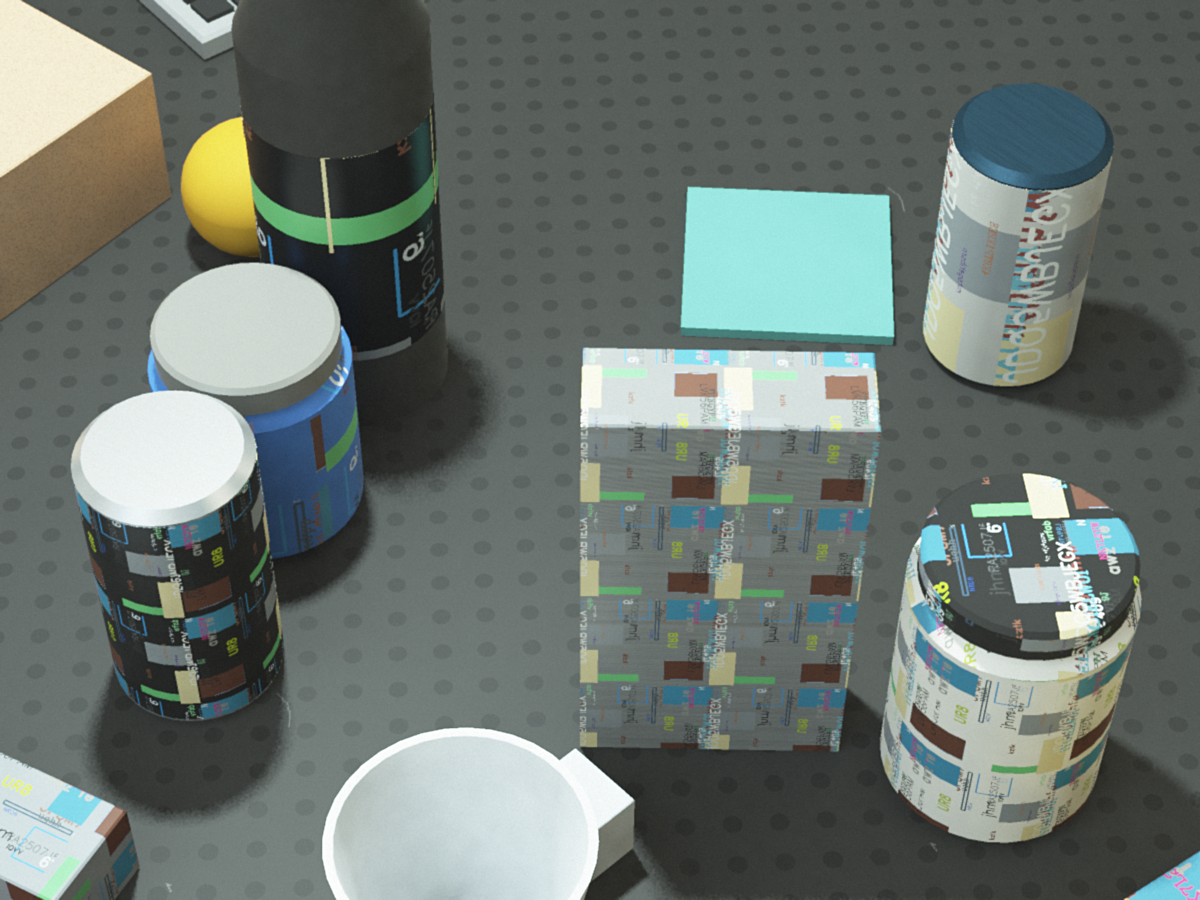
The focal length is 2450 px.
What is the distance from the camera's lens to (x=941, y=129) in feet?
3.908

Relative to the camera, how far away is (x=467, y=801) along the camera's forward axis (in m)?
0.861

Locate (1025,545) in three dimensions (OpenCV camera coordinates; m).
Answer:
(0.147, 0.033, 0.848)

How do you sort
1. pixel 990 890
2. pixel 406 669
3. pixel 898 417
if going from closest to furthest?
1. pixel 990 890
2. pixel 406 669
3. pixel 898 417

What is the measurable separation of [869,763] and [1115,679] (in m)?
0.117

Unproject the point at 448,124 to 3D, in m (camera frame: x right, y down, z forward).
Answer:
(-0.074, -0.158, 1.191)

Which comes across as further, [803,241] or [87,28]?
[87,28]

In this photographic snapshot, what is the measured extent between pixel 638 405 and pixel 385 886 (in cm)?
19.6

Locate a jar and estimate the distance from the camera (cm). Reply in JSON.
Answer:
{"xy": [1009, 656], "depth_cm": 83.1}

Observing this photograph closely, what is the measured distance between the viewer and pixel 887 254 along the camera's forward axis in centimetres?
112.2

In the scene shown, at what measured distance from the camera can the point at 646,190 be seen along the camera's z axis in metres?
1.159

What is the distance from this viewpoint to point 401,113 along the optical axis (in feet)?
3.091

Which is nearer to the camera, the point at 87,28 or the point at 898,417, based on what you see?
the point at 898,417

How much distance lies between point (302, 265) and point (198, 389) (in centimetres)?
8.4

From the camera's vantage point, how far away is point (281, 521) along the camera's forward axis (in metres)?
0.980

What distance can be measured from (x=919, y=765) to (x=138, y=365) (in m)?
0.398

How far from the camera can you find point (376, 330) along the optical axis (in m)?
1.014

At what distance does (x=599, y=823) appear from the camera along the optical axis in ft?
2.882
